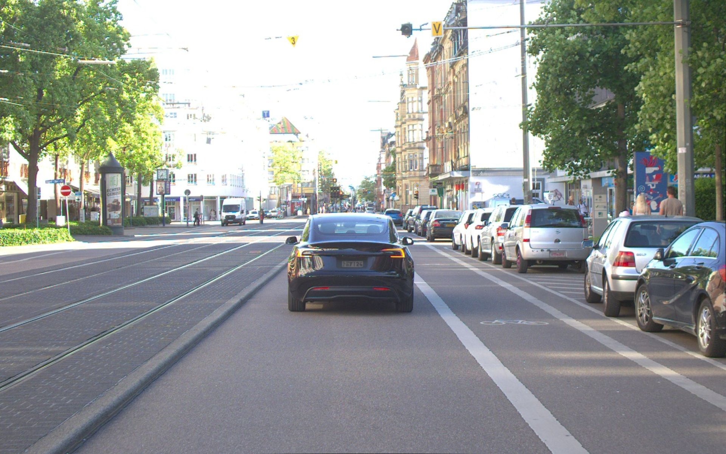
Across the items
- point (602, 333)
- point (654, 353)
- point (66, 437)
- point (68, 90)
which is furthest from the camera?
point (68, 90)

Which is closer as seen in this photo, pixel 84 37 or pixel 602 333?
pixel 602 333

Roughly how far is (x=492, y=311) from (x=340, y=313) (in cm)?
325

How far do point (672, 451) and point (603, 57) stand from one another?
37279 mm

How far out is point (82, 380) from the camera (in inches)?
452

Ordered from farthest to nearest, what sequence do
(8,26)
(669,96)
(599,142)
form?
(8,26) → (599,142) → (669,96)

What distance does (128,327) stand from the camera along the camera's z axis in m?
17.0

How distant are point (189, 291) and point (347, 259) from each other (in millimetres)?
6853

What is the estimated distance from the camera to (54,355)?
13.6 m

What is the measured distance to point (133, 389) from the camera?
35.3 feet

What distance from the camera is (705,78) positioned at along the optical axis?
32.5m

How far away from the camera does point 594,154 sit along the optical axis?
44.8 metres

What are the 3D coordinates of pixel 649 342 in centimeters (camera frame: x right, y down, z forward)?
(348, 144, 1559)

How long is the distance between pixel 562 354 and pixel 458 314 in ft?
16.8

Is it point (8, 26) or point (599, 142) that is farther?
point (8, 26)

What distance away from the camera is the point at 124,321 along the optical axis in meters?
17.8

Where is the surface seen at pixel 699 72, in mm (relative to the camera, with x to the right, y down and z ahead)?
(8030, -3517, 30712)

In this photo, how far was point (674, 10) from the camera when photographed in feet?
108

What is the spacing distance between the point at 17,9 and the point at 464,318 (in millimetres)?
56289

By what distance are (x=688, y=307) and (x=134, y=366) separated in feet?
20.5

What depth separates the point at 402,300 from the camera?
17953mm

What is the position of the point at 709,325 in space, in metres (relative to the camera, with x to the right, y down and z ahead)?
(3.75, 1.11, 13.95)

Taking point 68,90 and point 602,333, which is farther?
point 68,90
